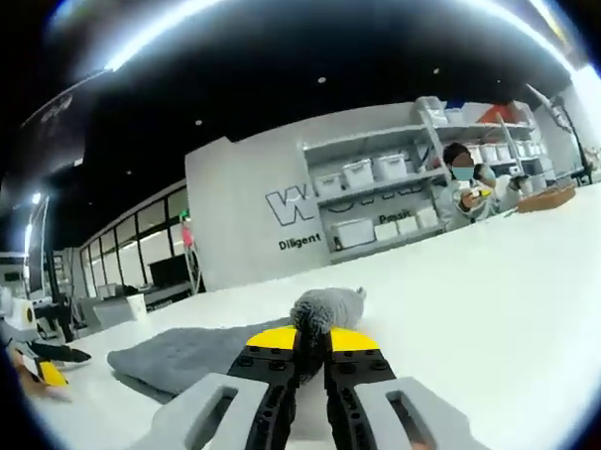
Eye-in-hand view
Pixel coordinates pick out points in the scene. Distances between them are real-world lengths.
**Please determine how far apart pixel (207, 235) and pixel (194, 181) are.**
Roughly 2.6 ft.

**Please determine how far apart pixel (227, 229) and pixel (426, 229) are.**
Roughly 7.9 ft.

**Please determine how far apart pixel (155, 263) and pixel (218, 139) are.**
Roughly 8.2 ft.

